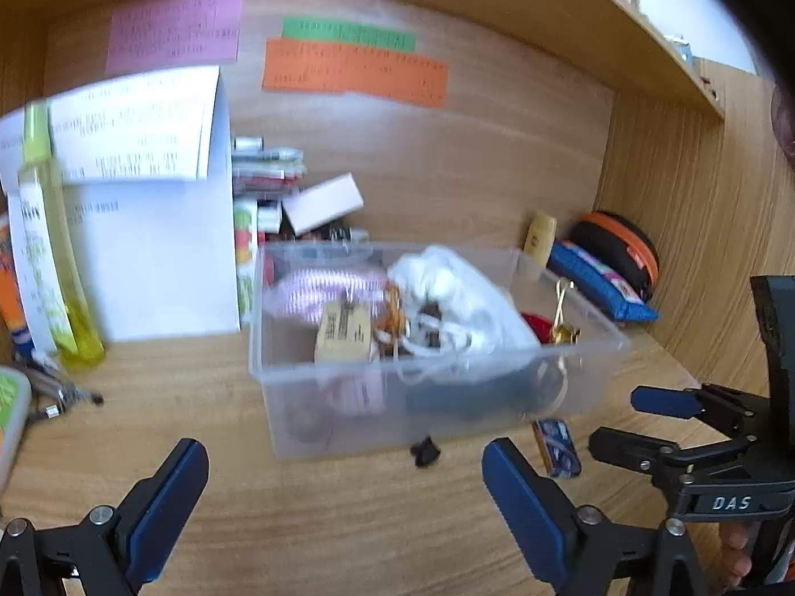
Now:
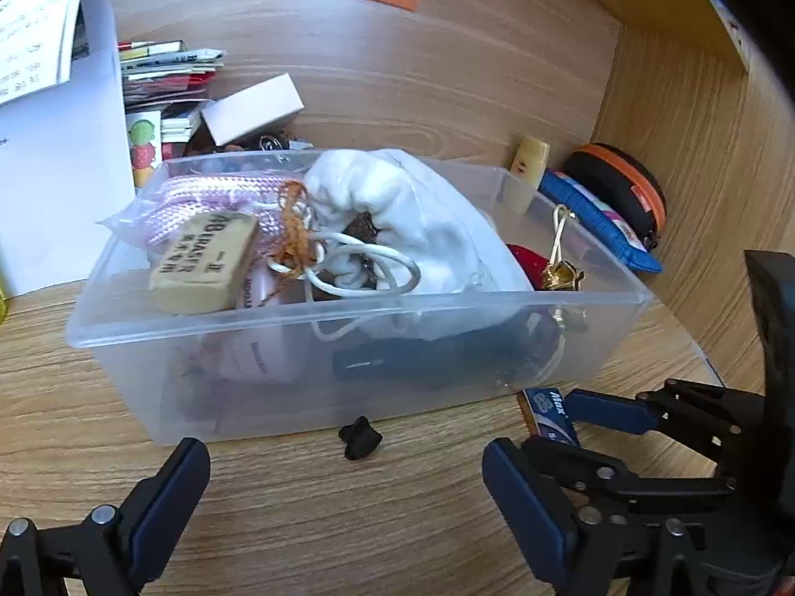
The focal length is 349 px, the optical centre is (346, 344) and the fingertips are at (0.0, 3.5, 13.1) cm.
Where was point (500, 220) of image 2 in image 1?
[517, 292]
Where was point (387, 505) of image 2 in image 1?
[446, 496]
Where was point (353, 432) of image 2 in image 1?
[421, 447]
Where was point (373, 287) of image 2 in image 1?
[438, 348]
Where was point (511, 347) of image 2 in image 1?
[527, 387]
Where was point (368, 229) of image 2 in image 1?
[435, 311]
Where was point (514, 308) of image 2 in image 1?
[528, 358]
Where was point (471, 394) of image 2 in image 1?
[500, 422]
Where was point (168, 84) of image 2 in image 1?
[265, 183]
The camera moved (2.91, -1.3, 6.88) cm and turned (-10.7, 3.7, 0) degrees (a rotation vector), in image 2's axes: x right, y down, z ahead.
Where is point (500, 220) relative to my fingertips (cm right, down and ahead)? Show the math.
In image 1: (517, 292)
Lens distortion: too large to triangulate
Depth ≈ 25.3 cm
Right of the camera ≈ 12.5 cm
Down from the camera ≈ -10.2 cm
From the fingertips = (right, down, depth) − fingertips = (12.5, -10.2, 25.3) − (0.0, 3.5, 13.1) = (12.5, -13.7, 12.2) cm
If I closed now, would that point be between the fingertips? no
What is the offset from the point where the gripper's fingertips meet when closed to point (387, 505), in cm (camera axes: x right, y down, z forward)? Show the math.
In image 1: (446, 496)
Lens distortion: too large to triangulate
Depth ≈ 13.0 cm
Right of the camera ≈ 1.6 cm
Down from the camera ≈ 6.5 cm
From the fingertips = (right, down, depth) − fingertips = (1.6, 6.5, 13.0) − (0.0, 3.5, 13.1) = (1.6, 3.0, -0.1) cm
If I closed now, would that point be between the fingertips? no
